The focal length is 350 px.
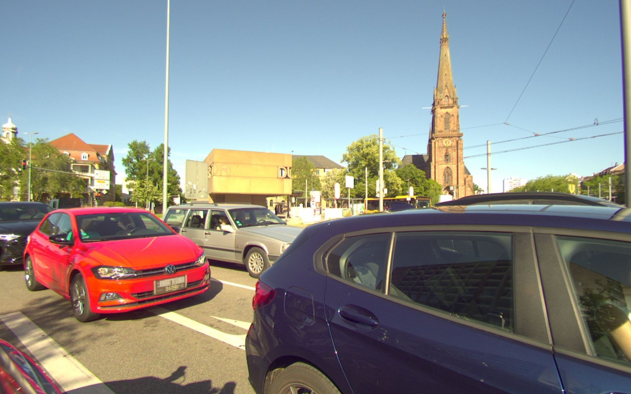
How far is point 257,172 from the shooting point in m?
39.2

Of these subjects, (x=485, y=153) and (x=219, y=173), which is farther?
(x=219, y=173)

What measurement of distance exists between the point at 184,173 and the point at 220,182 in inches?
933

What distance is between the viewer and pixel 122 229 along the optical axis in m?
5.97

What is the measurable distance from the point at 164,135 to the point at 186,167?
2.86m

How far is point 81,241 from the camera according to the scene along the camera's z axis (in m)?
4.62

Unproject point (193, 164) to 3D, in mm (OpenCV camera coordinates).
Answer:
(-5239, -1379, 14742)

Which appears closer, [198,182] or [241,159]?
[198,182]

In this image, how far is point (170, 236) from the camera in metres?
5.33

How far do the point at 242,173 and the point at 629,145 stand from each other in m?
34.7

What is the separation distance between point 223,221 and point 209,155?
1354 inches

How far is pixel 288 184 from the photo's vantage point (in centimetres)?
4069

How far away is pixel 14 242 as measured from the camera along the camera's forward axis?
24.3 ft

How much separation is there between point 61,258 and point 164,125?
12864mm

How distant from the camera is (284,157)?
40.6 metres

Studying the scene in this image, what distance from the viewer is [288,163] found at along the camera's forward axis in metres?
40.8

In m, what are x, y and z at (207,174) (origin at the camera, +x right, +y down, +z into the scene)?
(-4.86, -0.99, 15.48)

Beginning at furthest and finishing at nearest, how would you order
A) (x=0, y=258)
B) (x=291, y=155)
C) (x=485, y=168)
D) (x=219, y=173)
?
(x=291, y=155) → (x=219, y=173) → (x=485, y=168) → (x=0, y=258)

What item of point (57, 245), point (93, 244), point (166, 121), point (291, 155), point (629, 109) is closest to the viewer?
point (93, 244)

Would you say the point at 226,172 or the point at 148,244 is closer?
the point at 148,244

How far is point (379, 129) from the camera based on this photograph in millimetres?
25896

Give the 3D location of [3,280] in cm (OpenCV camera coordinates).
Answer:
(-637, 166, 686)

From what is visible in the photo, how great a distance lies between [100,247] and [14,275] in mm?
4891
